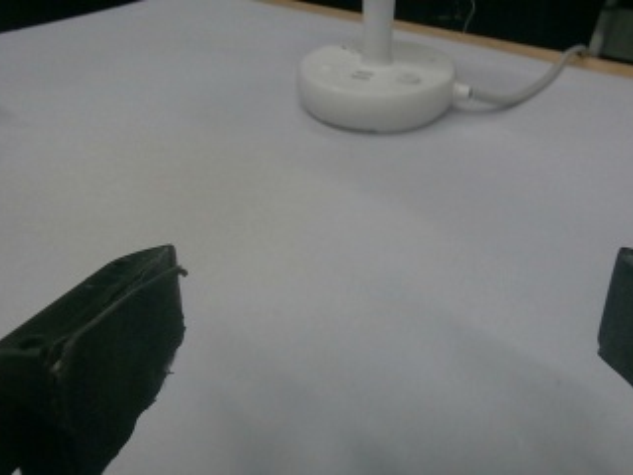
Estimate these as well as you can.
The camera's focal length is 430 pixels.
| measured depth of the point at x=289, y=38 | 452mm |
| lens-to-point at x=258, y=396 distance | 156mm |
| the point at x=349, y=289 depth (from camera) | 190mm |
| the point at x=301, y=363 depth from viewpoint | 165mm |
